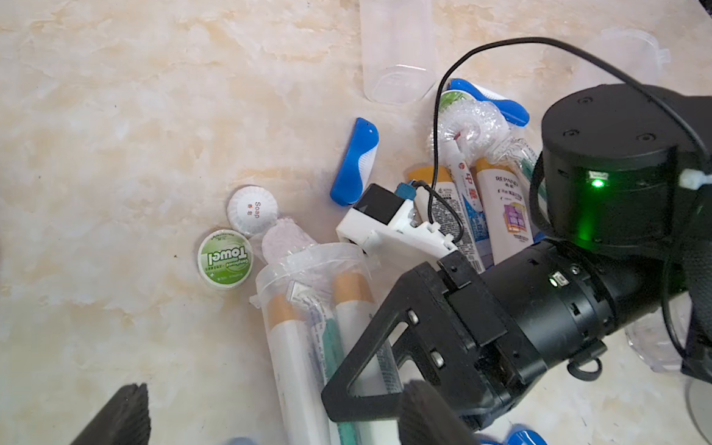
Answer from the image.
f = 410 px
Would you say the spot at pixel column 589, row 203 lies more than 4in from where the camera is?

Yes

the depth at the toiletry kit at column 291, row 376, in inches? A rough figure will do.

Around 9in.

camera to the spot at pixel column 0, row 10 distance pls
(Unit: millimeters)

Its depth is about 331mm.

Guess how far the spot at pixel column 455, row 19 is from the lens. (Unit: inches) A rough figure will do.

About 22in.

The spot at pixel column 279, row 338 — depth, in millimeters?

About 248mm from the camera.

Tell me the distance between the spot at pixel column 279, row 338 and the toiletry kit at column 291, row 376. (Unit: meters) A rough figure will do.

Roughly 0.02m.

